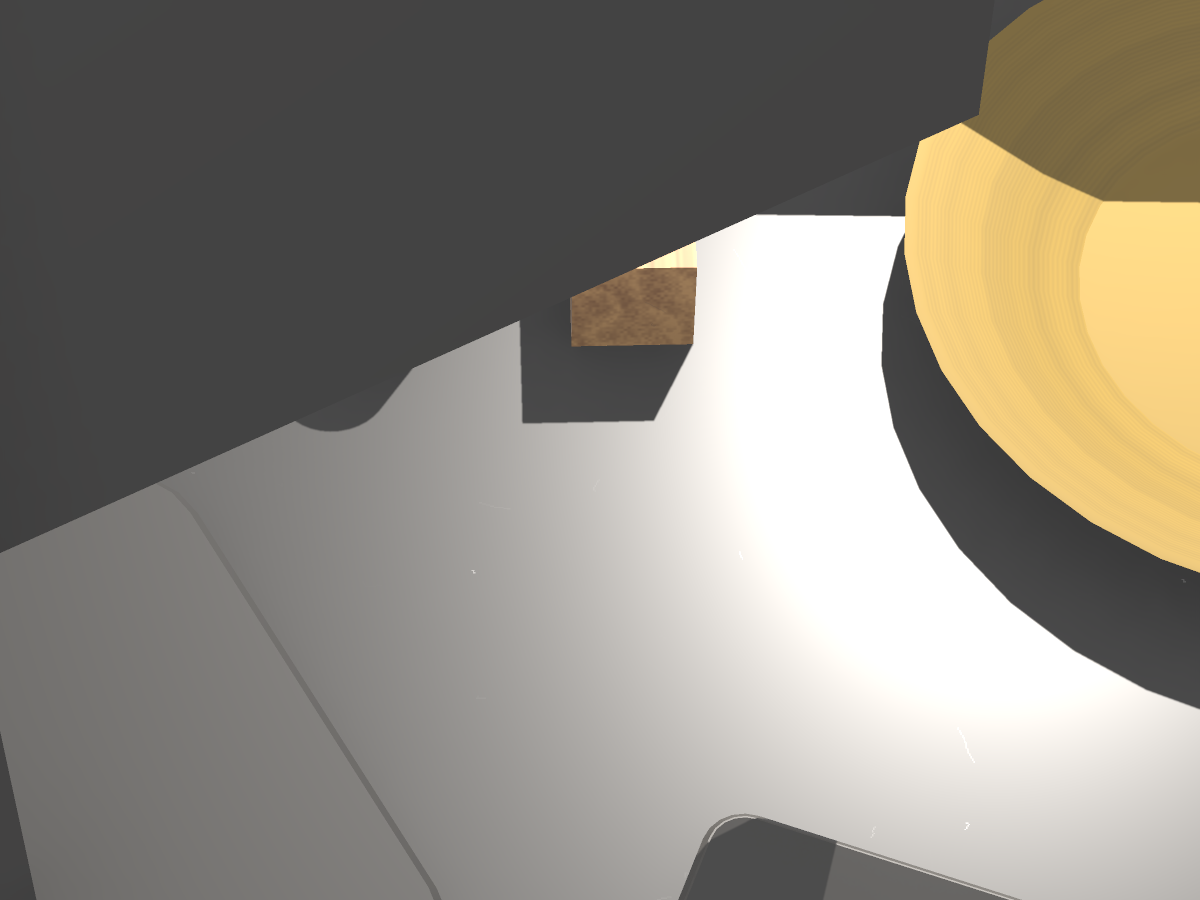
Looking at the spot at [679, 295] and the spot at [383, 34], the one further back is the spot at [679, 295].
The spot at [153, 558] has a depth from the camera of 904 mm.
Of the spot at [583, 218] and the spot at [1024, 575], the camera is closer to the spot at [583, 218].
